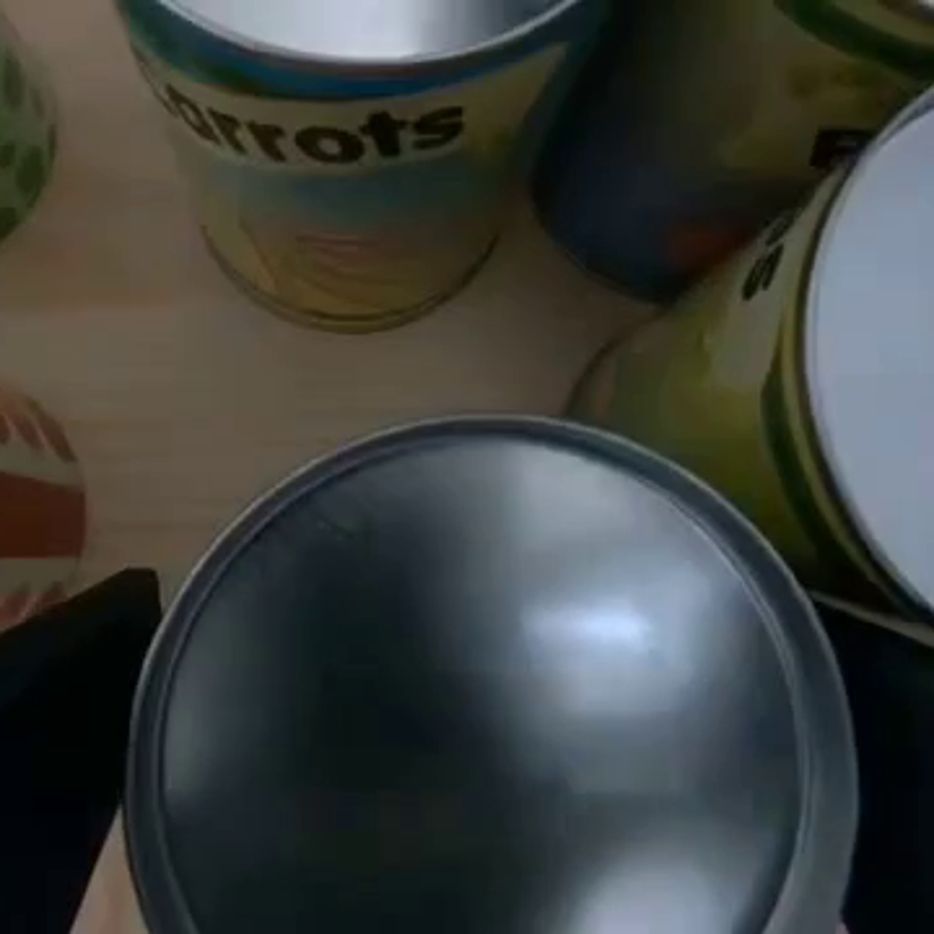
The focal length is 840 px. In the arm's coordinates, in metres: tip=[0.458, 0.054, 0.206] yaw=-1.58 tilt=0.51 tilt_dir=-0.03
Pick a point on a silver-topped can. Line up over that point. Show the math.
Silver-topped can: at (486, 701)
Where the gripper would land: (462, 621)
Offset right in the image ≈ -0.001 m
Offset up in the image ≈ -0.008 m
Image right, in the arm's axes = (cos(yaw), sin(yaw)) = (cos(-1.58), sin(-1.58)) = (-0.009, -1.000)
Image up, in the arm's axes = (-sin(yaw), cos(yaw)) = (1.000, -0.009)
Move = offset right × image right + offset up × image up = -0.001 × (-0.009, -1.000) + (-0.008) × (1.000, -0.009) = (-0.008, 0.001) m
Goal = tip + move = (0.458, 0.054) + (-0.008, 0.001) = (0.450, 0.055) m
Distance to move = √((-0.008)² + 0.001²) = 0.008 m
Lined up before the move (within 0.02 m)? 0.008 < 0.02, so yes
